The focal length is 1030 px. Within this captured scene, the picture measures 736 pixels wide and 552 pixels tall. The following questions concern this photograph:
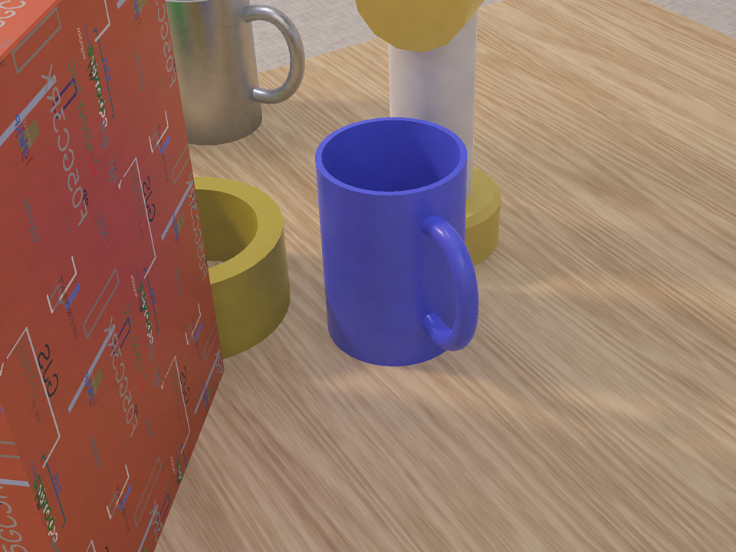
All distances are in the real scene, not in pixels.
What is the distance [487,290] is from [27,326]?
0.995 ft

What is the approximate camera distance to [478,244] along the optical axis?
56.2cm

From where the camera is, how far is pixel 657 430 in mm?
471

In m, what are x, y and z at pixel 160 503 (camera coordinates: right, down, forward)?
(-0.086, 0.095, 0.429)

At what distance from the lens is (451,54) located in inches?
19.83

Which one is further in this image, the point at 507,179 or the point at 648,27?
the point at 648,27

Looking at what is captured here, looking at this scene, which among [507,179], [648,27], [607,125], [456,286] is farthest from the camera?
[648,27]

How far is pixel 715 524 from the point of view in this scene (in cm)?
42.8

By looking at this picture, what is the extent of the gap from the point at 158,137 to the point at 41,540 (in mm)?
157

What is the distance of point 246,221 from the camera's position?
556mm

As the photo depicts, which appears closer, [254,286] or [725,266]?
[254,286]

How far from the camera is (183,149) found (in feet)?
1.406

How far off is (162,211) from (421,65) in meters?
0.165

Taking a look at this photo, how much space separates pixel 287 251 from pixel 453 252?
0.168m

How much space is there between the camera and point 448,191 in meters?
0.462

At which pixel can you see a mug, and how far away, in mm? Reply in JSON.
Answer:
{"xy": [395, 241], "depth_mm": 465}

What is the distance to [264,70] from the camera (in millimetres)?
2294

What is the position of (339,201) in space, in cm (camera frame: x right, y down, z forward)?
(-1.3, -3.4, 46.3)
